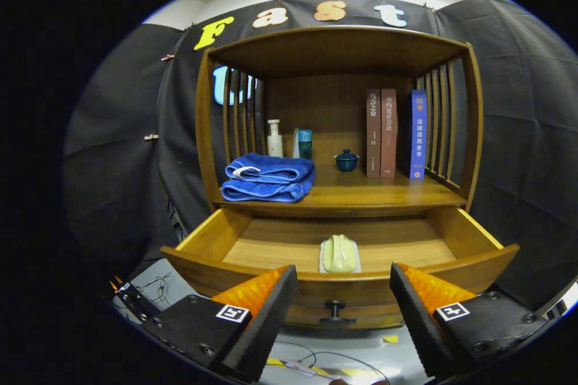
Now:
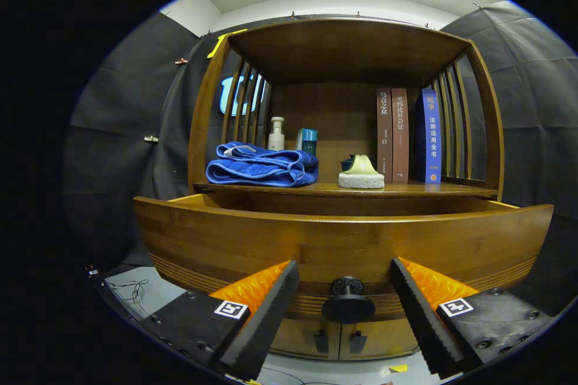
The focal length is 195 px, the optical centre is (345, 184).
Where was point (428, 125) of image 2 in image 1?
[415, 127]
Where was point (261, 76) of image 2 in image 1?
[251, 76]
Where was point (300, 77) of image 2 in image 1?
[291, 73]
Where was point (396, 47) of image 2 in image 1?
[387, 49]
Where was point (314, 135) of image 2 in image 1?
[309, 135]
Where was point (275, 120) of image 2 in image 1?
[272, 123]
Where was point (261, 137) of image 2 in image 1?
[260, 135]
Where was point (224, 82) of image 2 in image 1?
[215, 71]
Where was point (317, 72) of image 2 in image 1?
[308, 69]
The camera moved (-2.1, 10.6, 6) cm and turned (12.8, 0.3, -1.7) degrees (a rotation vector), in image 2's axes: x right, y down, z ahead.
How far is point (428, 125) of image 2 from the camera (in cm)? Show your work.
Same point in image 1: (415, 127)
Lens distortion: too large to triangulate
Estimated depth ≈ 41.4 cm
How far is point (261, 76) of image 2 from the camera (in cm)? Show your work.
Same point in image 1: (251, 76)
Lens distortion: too large to triangulate
Estimated depth ≈ 47.3 cm
